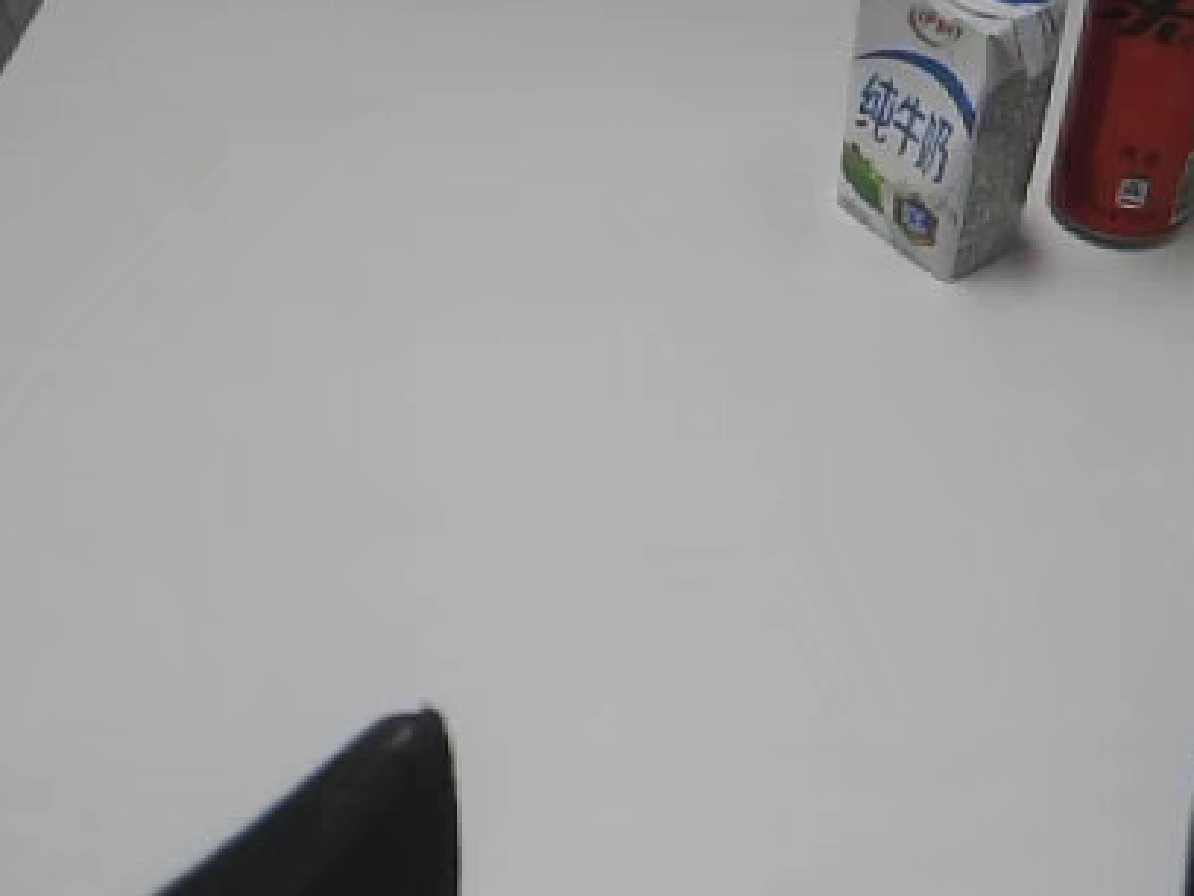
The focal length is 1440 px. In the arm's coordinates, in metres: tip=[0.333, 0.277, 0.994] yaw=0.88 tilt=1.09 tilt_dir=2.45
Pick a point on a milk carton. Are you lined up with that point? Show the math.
Milk carton: pixel (946, 98)
Spot straight below the gripper: below the image
Offset right in the image ≈ 0.044 m
Offset up in the image ≈ 0.332 m
Image right, in the arm's axes = (cos(yaw), sin(yaw)) = (cos(0.88), sin(0.88)) = (0.637, 0.771)
Image up, in the arm's axes = (-sin(yaw), cos(yaw)) = (-0.771, 0.637)
Move = offset right × image right + offset up × image up = 0.044 × (0.637, 0.771) + 0.332 × (-0.771, 0.637) = (-0.228, 0.245) m
Goal = tip + move = (0.333, 0.277) + (-0.228, 0.245) = (0.105, 0.522) m
Length of the move = √((-0.228)² + 0.245²) = 0.335 m
Lined up (within 0.02 m)? 0.335 ≥ 0.02, so no
